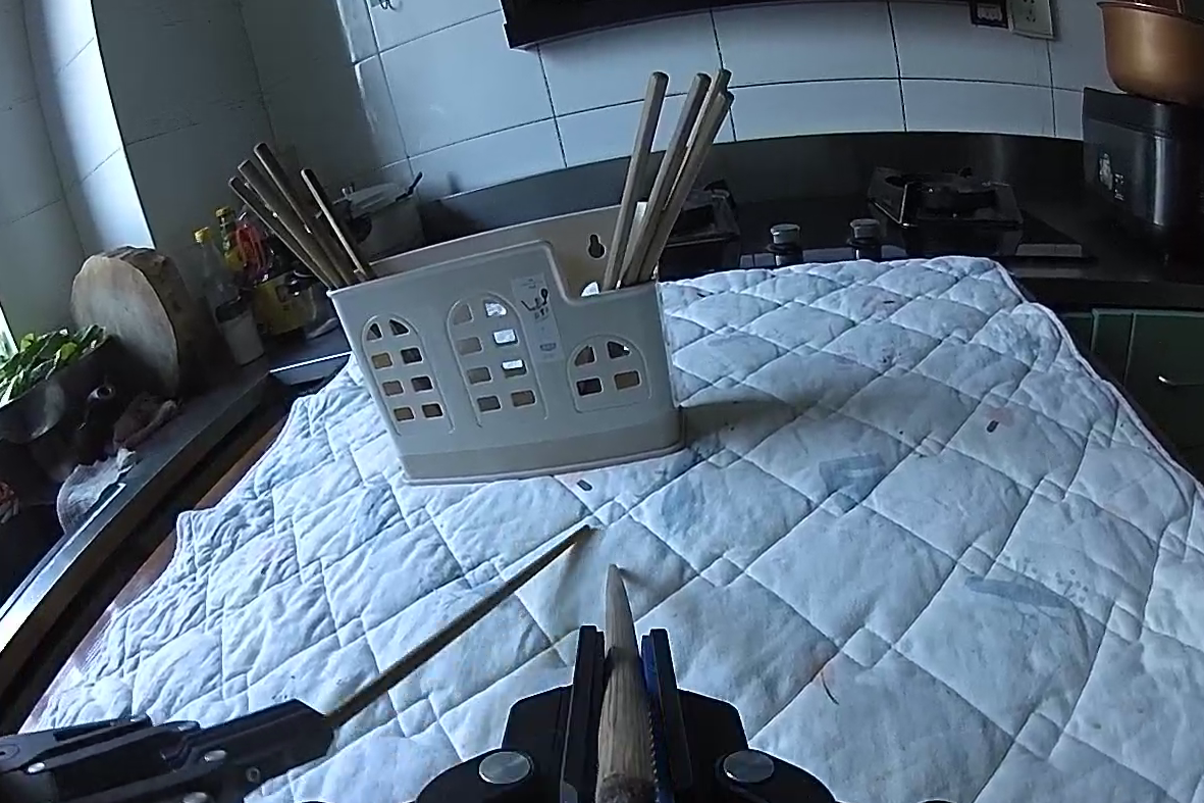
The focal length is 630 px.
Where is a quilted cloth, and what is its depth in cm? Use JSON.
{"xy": [941, 571], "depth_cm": 25.5}
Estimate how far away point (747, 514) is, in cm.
31.8
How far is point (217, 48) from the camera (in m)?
0.883
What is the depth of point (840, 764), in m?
0.195
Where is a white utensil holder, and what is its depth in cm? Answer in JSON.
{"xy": [493, 368], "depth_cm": 35.2}
